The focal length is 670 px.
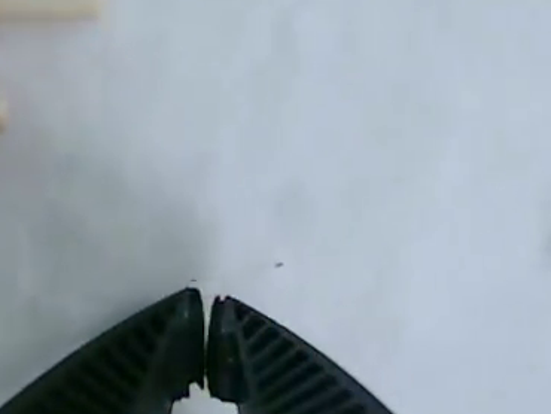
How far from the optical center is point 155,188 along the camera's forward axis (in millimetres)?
137

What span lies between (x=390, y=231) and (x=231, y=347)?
56mm

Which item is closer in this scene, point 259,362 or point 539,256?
point 259,362

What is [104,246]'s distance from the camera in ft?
0.44

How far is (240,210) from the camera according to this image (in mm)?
143

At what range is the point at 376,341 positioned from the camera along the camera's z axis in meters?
0.16

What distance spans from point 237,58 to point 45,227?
52 mm

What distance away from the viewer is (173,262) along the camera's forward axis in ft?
0.46

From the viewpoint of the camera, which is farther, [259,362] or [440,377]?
[440,377]

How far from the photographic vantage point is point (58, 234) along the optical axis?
5.20 inches

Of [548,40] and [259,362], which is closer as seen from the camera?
[259,362]

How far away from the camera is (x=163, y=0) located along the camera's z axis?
0.13 m

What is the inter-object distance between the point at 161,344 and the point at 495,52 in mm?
101

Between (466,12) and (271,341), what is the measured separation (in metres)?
0.09

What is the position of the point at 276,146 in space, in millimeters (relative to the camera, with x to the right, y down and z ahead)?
(0, -13, 144)

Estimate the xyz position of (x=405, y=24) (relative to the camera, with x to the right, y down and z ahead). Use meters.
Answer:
(0.029, -0.040, 0.149)

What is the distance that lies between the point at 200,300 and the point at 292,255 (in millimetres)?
28

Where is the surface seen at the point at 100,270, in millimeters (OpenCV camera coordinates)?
(-36, 13, 136)

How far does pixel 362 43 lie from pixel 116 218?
0.212ft

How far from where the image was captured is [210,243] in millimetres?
142

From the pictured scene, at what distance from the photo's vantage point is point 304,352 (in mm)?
111
